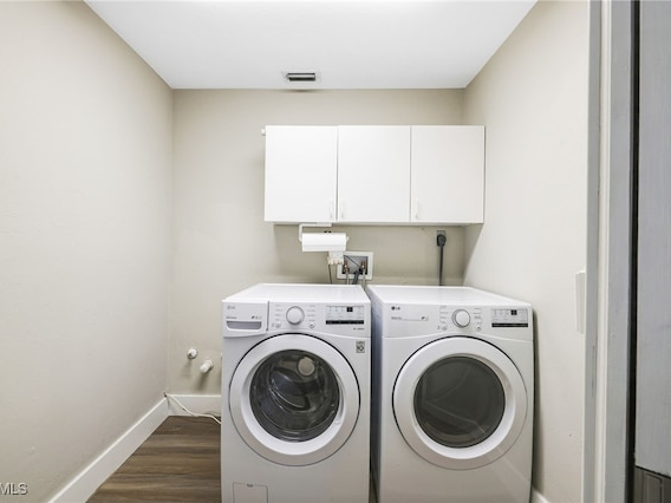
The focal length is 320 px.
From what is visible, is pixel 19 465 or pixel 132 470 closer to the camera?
pixel 19 465

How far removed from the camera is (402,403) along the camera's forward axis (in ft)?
4.43

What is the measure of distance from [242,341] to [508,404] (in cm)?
117

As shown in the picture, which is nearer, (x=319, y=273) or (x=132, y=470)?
(x=132, y=470)

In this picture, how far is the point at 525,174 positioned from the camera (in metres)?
1.52

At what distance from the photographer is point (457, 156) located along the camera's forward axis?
74.2 inches

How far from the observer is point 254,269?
220 centimetres

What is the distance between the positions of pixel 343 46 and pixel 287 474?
6.88 feet

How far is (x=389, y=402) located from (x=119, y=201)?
1.67m

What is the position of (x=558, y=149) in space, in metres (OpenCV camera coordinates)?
(0.89, -0.41, 1.31)

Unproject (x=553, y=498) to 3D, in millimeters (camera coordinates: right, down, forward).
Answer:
(878, 1002, 1317)

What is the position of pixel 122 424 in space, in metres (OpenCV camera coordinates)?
(-1.16, 0.94, 1.67)

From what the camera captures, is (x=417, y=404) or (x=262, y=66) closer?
(x=417, y=404)

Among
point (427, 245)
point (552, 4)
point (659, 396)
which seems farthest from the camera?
point (427, 245)

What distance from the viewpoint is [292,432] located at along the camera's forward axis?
141 cm

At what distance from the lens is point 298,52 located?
5.75 feet

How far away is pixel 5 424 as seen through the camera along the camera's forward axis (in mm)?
1056

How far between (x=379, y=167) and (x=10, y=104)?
1616mm

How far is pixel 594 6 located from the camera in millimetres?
446

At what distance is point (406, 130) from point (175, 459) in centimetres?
227

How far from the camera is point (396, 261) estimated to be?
2.22 metres

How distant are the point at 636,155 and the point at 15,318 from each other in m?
1.71

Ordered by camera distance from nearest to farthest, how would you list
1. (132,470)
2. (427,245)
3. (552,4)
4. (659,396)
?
(659,396), (552,4), (132,470), (427,245)
